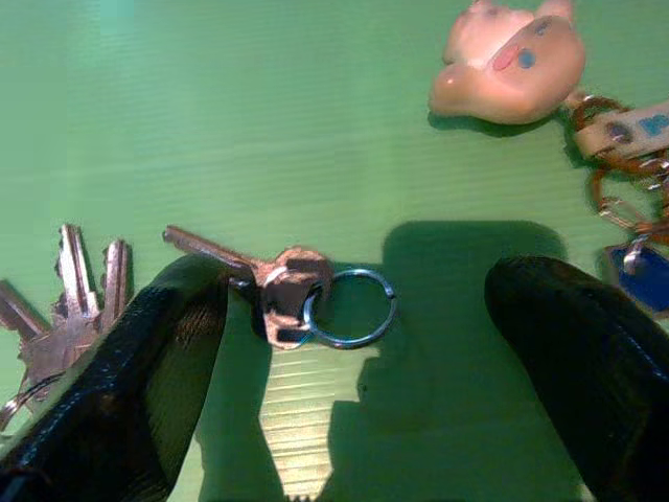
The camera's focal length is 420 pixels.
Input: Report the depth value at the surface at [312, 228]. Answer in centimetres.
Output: 11.6cm, roughly.
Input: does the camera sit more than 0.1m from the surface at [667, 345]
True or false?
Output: false
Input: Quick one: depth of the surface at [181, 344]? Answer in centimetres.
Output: Roughly 7.1cm.
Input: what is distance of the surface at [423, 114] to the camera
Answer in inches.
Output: The camera is 4.9in from the surface at [423, 114].
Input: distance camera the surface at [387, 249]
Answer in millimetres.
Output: Estimated at 114mm.
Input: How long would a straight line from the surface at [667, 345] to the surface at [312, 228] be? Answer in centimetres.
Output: The distance is about 7.9cm.
